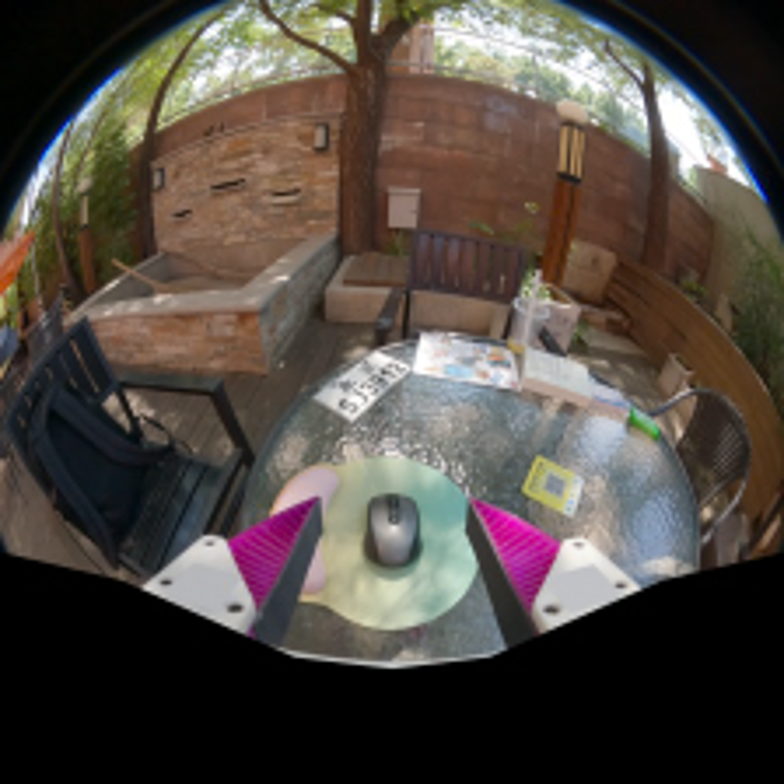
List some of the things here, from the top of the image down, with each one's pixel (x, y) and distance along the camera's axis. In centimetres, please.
1. brown wooden chair: [449, 264], 117.6 cm
2. clear plastic bottle: [519, 316], 60.9 cm
3. paper map: [439, 355], 61.9 cm
4. white book: [544, 372], 55.4 cm
5. paper map: [365, 383], 53.4 cm
6. green marker: [635, 418], 48.3 cm
7. yellow card: [551, 484], 38.7 cm
8. gray computer mouse: [390, 533], 28.7 cm
9. green mouse pad: [362, 593], 26.5 cm

